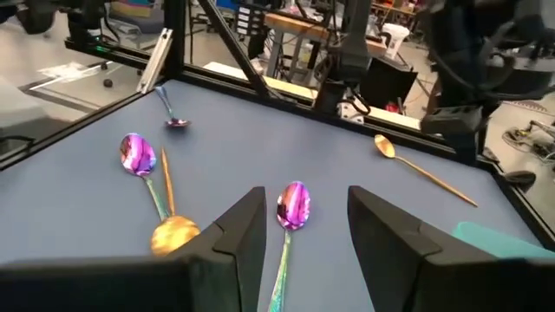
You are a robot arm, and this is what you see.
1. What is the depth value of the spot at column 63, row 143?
398 mm
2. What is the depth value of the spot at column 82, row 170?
362 mm
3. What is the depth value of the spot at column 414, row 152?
586 mm
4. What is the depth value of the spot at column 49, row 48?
2606 mm
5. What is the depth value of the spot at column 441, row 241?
65 mm
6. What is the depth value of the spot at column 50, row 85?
2062 mm
